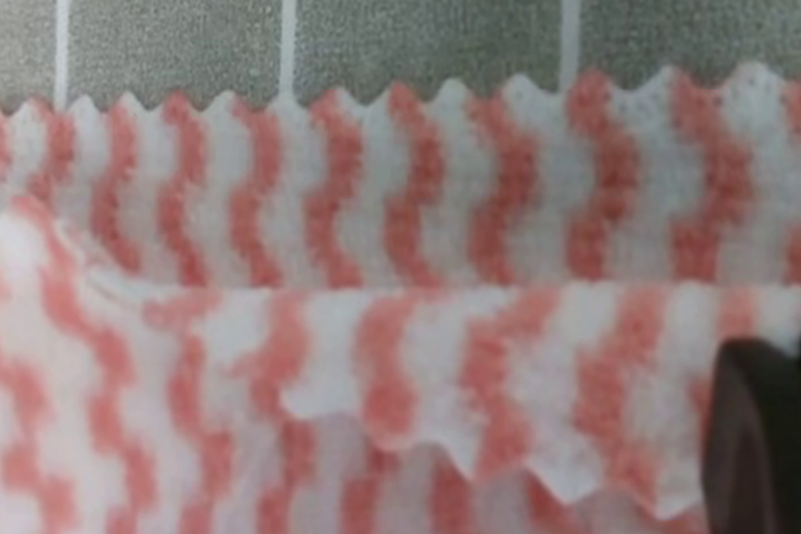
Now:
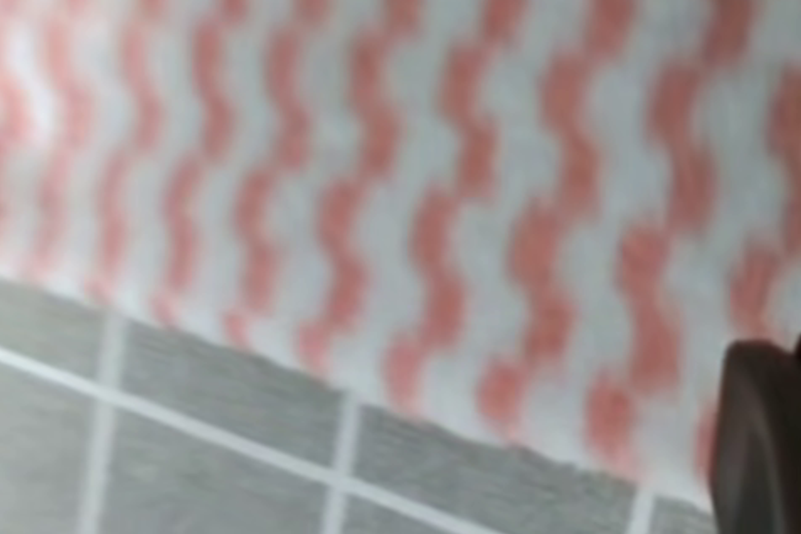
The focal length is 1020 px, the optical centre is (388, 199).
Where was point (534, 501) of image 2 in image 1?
out of view
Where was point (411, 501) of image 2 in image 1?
out of view
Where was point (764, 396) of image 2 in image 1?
on the gripper
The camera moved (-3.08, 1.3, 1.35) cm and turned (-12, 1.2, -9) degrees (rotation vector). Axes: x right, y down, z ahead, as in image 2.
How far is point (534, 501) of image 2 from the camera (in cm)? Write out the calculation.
In image 1: out of view, so can't triangulate
Depth by eye ≈ 15.8 cm
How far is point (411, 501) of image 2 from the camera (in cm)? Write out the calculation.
In image 1: out of view, so can't triangulate
Depth by eye ≈ 16.7 cm
